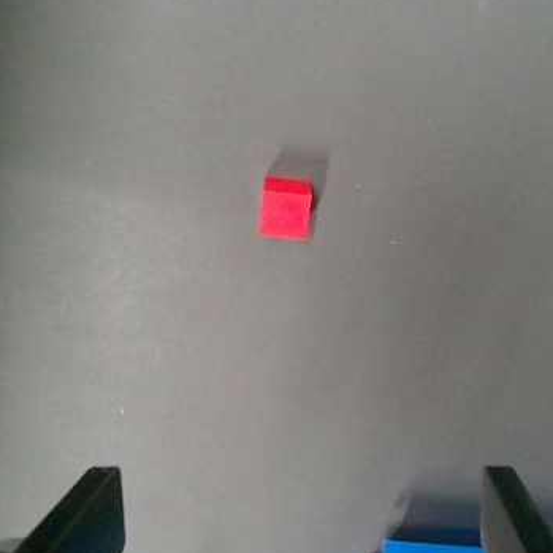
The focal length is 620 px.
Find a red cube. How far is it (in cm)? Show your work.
Pixel: (286, 214)
Endpoints: (283, 239), (289, 179)
Apparent size = √((289 − 283)² + (239 − 179)²) = 60 px
Actual size ≈ 4.6 cm
Depth = focal length × actual size / apparent size = 620 × 4.6 / 60 = 47.5 cm
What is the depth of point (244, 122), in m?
0.459
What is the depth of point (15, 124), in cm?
44.8
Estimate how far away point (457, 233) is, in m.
0.506
